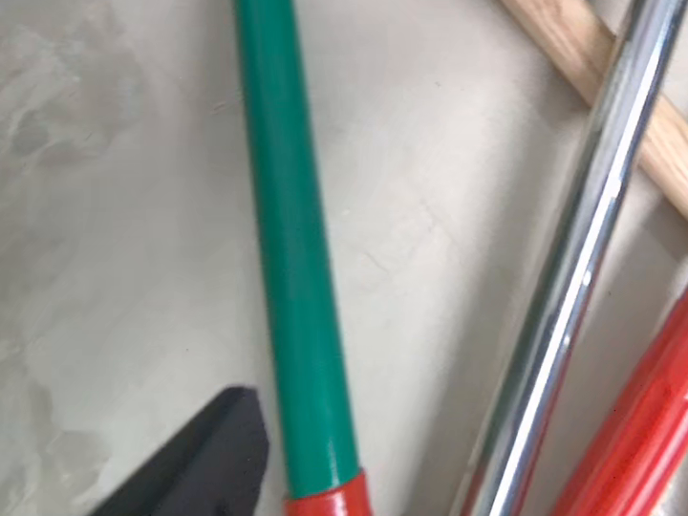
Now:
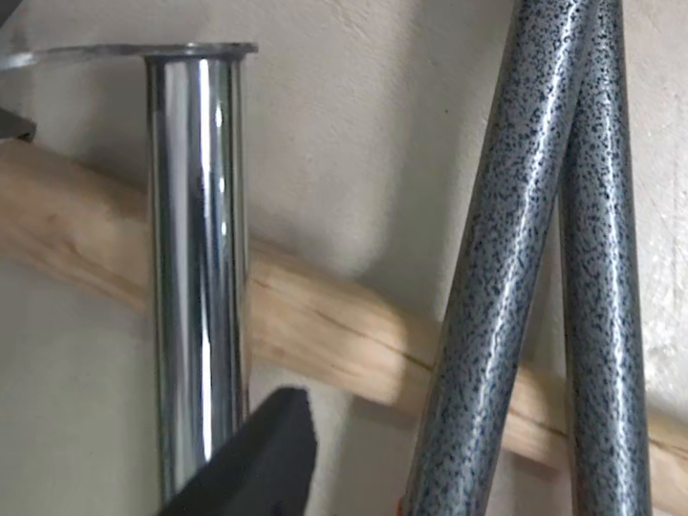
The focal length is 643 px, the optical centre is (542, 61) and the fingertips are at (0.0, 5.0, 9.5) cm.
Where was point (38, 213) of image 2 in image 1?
out of view
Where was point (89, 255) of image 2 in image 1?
[565, 20]
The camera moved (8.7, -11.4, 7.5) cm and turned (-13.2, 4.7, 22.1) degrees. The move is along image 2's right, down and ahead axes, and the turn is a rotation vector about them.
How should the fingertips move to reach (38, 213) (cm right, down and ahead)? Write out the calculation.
Same point in image 1: out of view, so can't triangulate
Estimated depth ≈ 16.5 cm
Right of the camera ≈ -13.0 cm
Down from the camera ≈ 3.7 cm
Offset = (right, down, depth) - fingertips = (-13.0, 3.7, 16.5) - (0.0, 5.0, 9.5) = (-13.0, -1.3, 7.0) cm
Between the fingers? no
